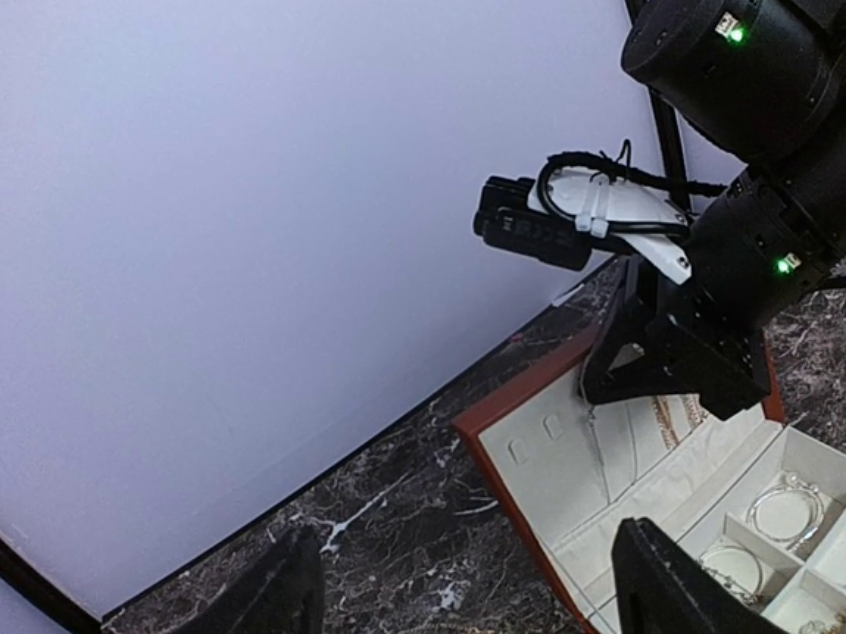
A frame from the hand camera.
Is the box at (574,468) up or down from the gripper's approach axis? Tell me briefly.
Move down.
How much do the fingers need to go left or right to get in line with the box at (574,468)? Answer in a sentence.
The horizontal offset in the image from the tool tip to the box at (574,468) is 68 mm to the right.
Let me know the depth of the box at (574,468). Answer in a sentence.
The z-distance from the camera to the box at (574,468) is 294 mm.
